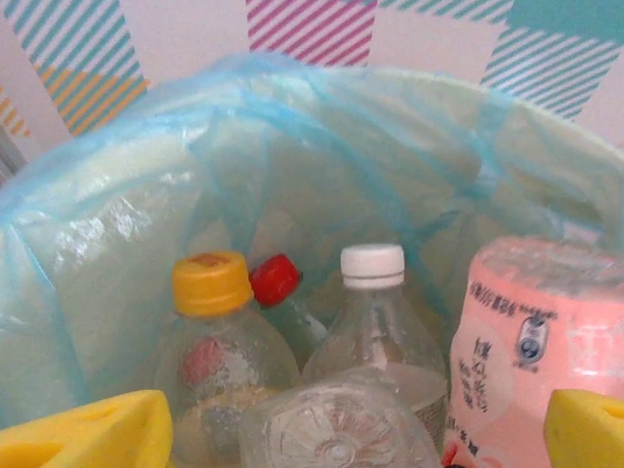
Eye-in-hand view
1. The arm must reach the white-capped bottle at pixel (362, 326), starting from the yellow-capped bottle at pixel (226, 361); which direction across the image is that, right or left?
Right
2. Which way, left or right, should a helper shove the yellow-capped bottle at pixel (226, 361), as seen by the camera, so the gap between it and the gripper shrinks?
Right
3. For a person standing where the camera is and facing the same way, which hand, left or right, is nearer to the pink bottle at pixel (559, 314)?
Right
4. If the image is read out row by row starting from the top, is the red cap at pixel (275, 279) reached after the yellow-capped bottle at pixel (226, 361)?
No
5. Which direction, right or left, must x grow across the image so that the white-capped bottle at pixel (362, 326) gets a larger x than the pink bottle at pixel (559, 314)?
Left
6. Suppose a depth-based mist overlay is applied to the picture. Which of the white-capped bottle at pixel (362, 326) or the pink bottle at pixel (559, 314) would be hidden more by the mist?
The white-capped bottle
